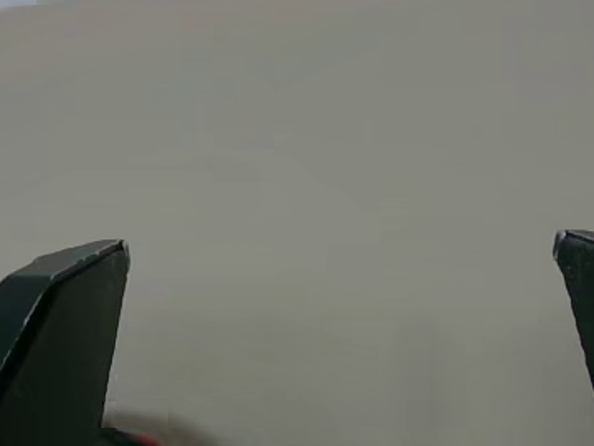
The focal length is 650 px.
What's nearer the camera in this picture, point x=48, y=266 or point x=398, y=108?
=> Point x=48, y=266
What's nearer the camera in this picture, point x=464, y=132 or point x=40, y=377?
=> Point x=40, y=377
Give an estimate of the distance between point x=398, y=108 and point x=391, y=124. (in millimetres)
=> 14 millimetres
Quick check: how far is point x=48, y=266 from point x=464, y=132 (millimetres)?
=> 247 millimetres
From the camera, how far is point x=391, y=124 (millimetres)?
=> 319 millimetres
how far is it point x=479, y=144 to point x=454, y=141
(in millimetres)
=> 12 millimetres
